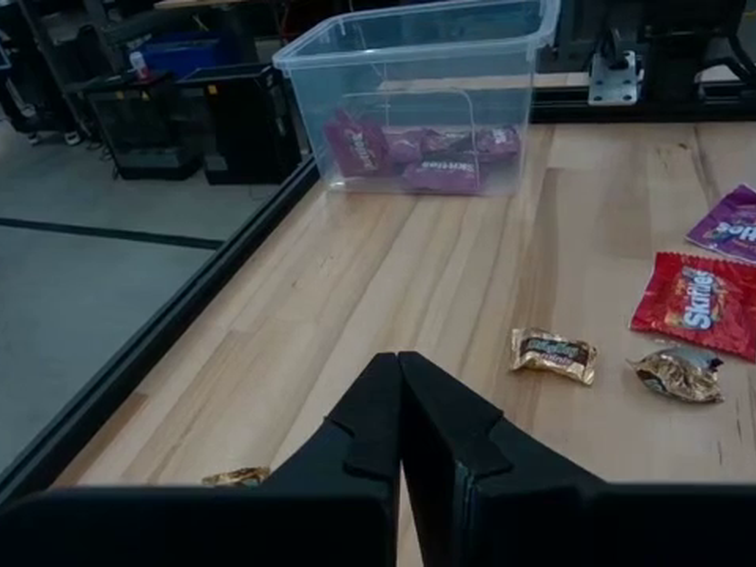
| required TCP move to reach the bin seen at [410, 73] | right 5 cm, then up 8 cm, then forward 39 cm |
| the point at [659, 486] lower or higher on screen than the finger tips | lower |
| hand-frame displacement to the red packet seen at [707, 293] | right 23 cm, then down 6 cm, then forward 22 cm |
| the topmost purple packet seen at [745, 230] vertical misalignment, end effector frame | down 4 cm |
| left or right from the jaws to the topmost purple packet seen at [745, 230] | right |
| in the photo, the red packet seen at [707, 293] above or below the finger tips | above |
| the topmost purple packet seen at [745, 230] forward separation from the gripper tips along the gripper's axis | 28 cm |
